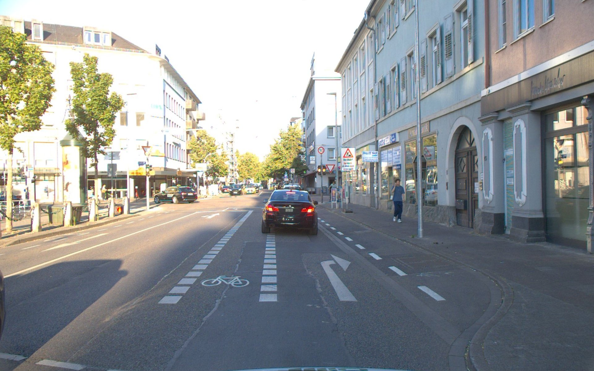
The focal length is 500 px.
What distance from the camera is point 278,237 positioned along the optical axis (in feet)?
51.8

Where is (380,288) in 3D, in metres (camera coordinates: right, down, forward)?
(1.25, 1.60, 7.90)

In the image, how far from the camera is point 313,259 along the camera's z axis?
1103cm

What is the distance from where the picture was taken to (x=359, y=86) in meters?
35.2

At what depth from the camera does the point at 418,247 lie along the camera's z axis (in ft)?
40.7

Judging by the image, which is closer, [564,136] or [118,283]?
[118,283]

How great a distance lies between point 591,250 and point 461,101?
7.49 meters

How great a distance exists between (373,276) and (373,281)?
51cm

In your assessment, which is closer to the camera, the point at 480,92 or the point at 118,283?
the point at 118,283

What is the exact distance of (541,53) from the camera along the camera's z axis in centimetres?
1155

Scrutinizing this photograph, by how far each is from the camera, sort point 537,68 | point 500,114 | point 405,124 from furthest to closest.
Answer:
point 405,124
point 500,114
point 537,68

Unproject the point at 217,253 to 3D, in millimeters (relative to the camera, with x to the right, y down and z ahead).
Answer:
(-2019, 1613, 11929)

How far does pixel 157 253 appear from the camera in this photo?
11.9 m

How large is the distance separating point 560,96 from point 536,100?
3.35ft

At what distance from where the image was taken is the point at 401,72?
23561mm

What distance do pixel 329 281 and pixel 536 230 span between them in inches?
246

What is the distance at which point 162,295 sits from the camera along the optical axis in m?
7.33

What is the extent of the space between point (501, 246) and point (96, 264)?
8.89 meters

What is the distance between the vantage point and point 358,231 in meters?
17.6

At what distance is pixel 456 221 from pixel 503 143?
4.47m

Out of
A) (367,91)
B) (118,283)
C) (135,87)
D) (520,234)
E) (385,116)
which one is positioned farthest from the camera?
(135,87)

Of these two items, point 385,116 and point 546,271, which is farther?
point 385,116

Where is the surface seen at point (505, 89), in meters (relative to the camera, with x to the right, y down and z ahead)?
(5.33, -2.32, 13.08)
